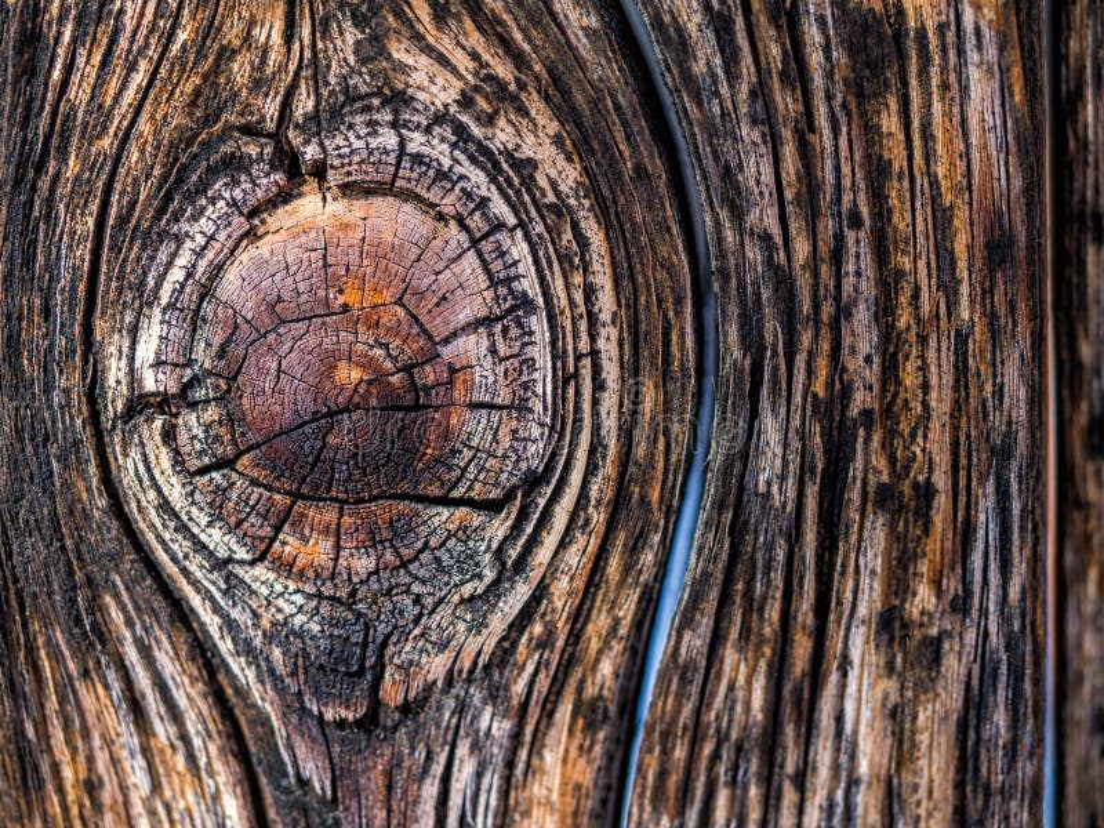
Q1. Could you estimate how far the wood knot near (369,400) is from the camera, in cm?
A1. Around 12.5cm.

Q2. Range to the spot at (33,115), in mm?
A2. About 133mm.

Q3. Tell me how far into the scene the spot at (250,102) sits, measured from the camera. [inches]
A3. 5.1in from the camera.

